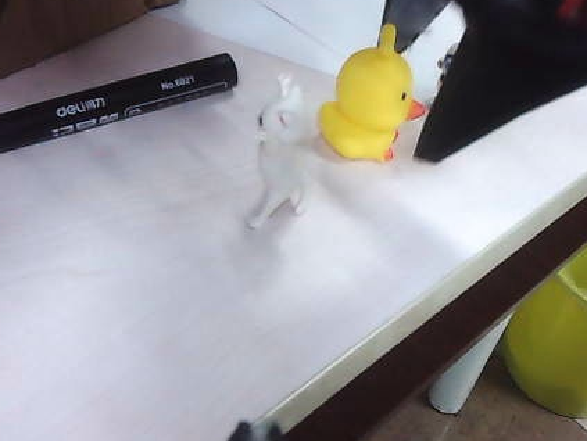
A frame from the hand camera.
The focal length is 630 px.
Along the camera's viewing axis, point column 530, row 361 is 104.3 centimetres out.
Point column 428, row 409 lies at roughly 106.4 centimetres from the camera.
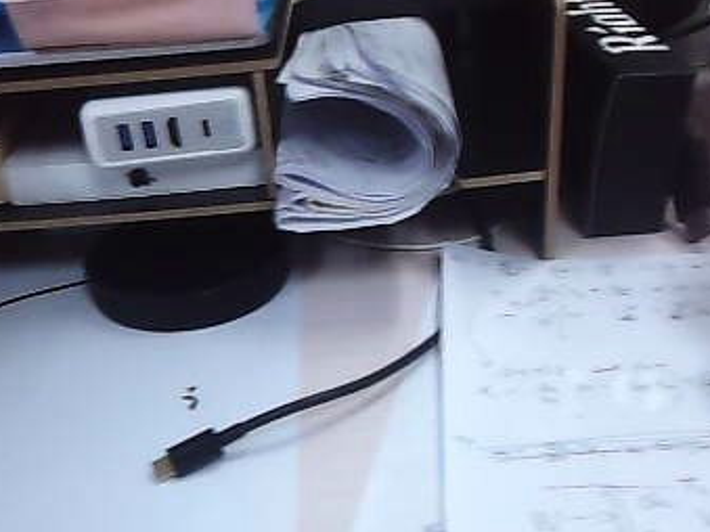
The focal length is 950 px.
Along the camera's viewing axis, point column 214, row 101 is 42.6 centimetres out.
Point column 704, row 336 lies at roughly 39.4 centimetres from the camera.
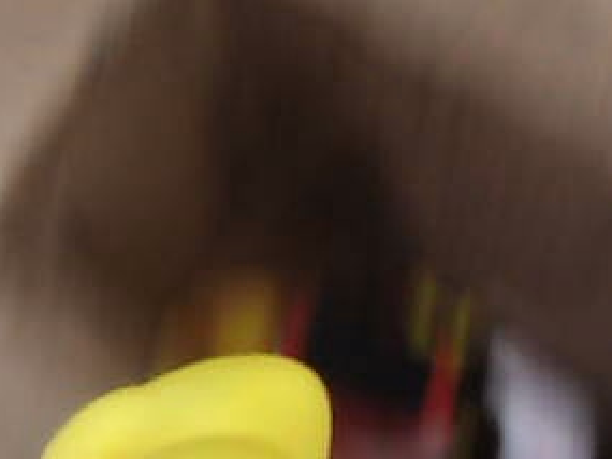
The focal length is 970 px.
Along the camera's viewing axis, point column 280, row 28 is 25.6 centimetres out.
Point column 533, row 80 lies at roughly 22.1 centimetres from the camera.
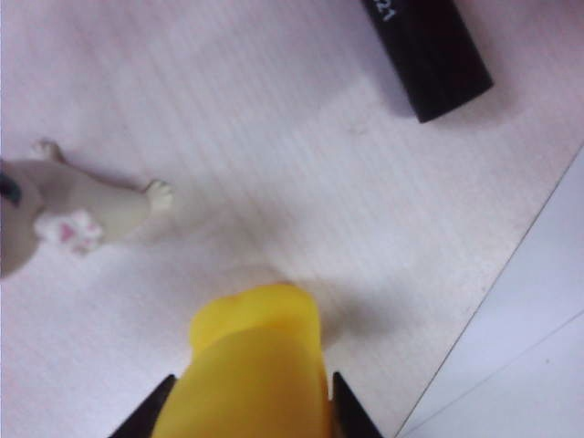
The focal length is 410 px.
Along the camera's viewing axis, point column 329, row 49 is 10.5 centimetres out.
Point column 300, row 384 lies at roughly 7.7 centimetres from the camera.
